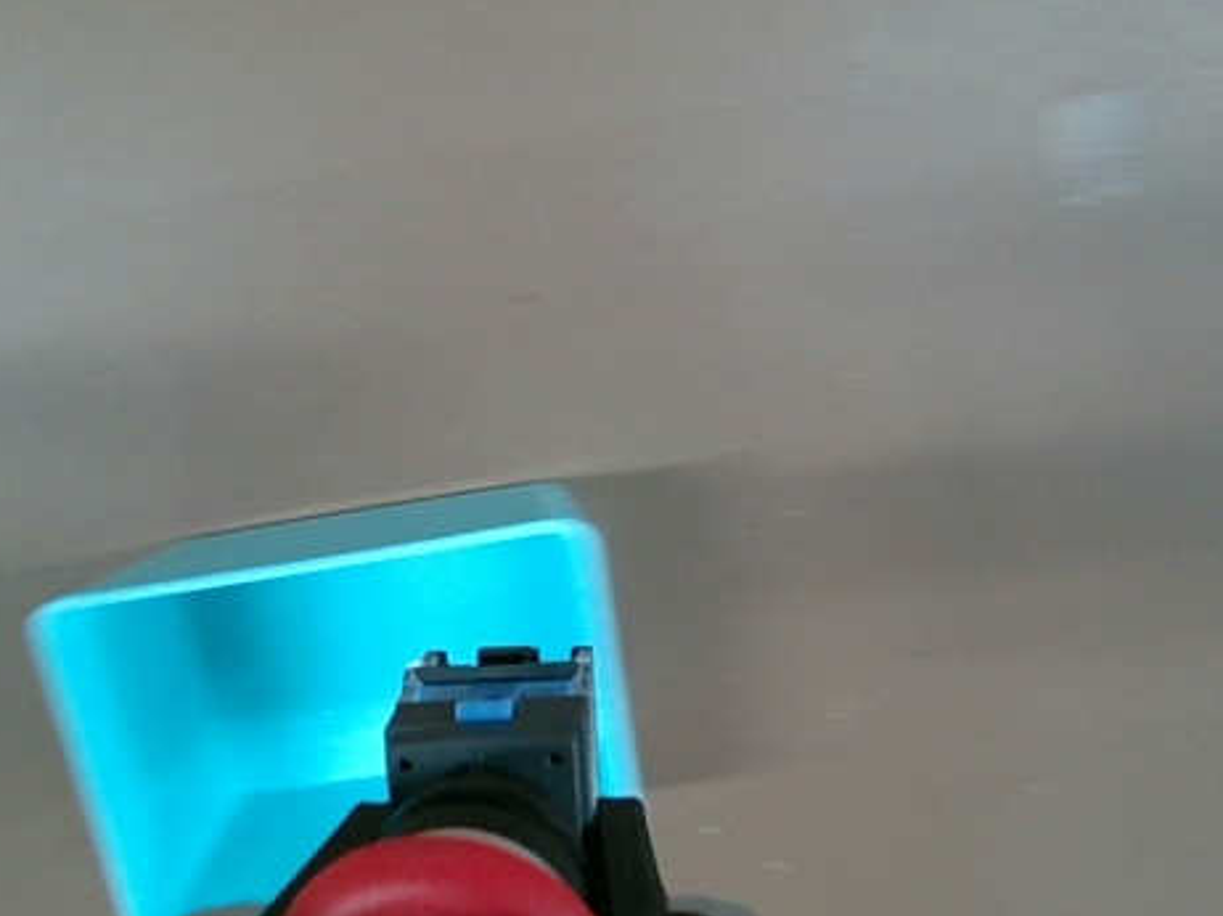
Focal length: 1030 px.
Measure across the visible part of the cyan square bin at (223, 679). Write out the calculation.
True size: about 14.8 cm
Opposite edges: (74, 775), (609, 604)
Size in the image = sqrt((609 - 74)^2 + (775 - 604)^2) = 562 px
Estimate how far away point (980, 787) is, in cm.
35.3
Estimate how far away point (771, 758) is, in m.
0.349
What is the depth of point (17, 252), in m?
0.307
